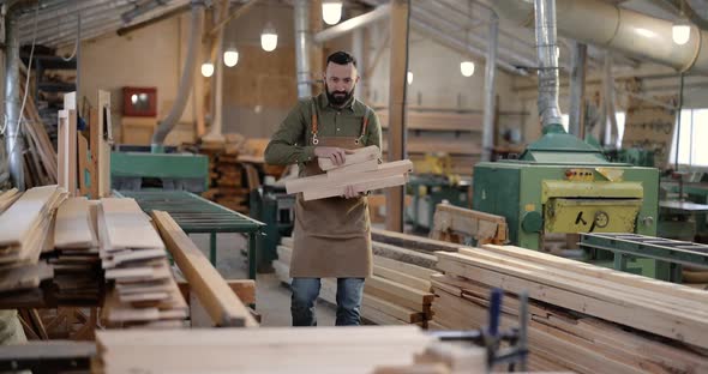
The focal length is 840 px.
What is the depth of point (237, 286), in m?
3.395
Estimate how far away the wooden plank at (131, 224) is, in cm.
339.2
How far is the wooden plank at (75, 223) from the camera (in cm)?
355.5
